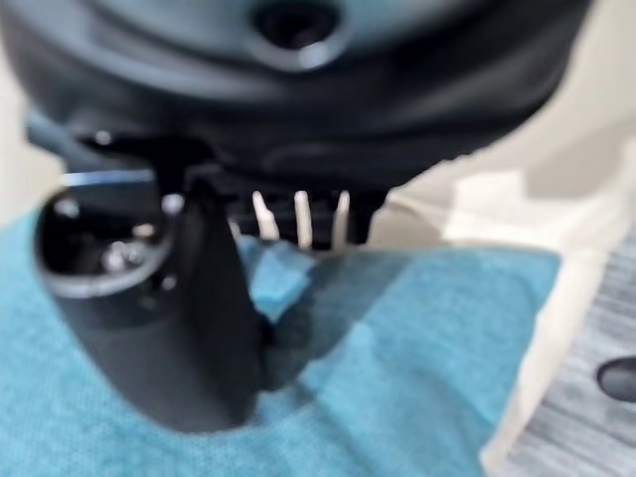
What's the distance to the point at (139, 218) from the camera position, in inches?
About 2.6 inches.
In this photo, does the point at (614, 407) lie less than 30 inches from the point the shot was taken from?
yes
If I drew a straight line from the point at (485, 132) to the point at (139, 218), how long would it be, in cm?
About 7.3 centimeters apart.
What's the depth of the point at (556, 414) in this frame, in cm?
The camera is 51.0 centimeters from the point at (556, 414).
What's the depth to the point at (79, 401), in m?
I'd estimate 0.088 meters.
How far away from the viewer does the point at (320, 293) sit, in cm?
Looks like 11.7 centimeters.
